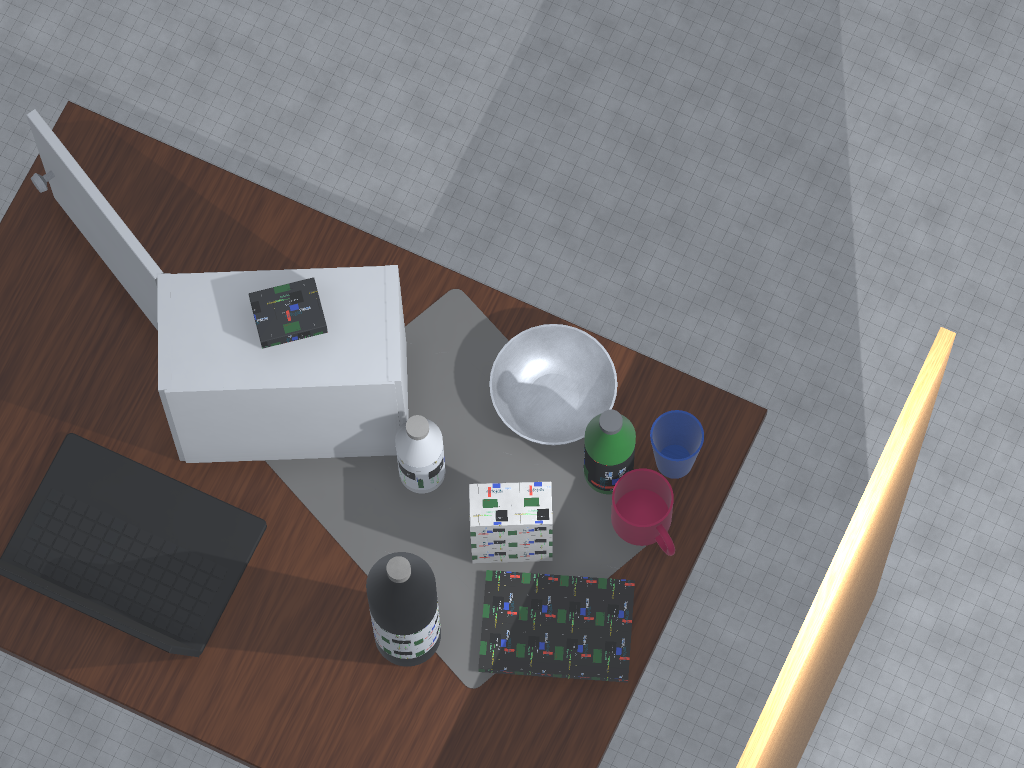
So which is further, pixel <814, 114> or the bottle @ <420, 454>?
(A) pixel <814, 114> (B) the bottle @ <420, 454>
(A)
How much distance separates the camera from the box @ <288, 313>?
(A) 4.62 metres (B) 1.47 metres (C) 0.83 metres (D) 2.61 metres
(A)
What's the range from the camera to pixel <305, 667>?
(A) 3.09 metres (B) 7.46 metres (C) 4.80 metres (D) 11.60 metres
(C)
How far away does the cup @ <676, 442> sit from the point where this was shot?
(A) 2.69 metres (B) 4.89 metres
(B)
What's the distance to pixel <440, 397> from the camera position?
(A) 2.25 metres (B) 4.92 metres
(B)
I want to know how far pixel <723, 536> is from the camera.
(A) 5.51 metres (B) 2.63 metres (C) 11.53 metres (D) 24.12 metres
(A)
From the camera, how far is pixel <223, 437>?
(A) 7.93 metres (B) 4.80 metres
(B)
